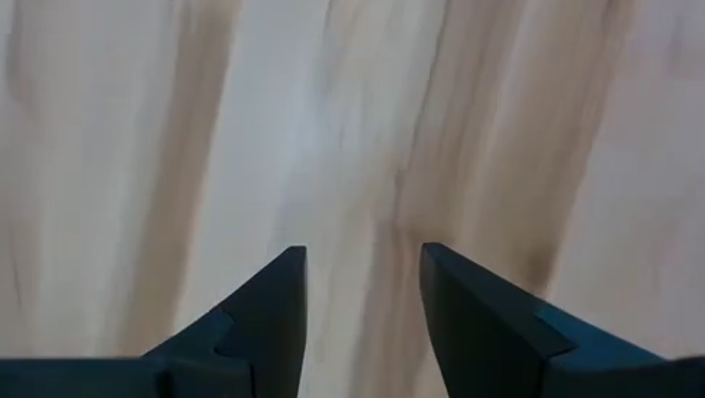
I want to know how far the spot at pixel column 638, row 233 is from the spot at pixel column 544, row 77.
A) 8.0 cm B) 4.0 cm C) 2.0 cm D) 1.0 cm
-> A
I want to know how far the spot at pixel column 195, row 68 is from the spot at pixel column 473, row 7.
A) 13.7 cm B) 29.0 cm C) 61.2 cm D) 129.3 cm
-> A
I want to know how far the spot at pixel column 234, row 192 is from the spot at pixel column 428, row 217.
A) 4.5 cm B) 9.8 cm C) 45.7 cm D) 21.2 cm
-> B
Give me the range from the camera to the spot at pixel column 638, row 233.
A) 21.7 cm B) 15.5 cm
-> A
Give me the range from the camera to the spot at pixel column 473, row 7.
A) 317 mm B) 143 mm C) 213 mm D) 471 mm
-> C
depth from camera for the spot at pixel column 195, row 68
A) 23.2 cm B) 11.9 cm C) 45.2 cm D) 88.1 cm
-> A
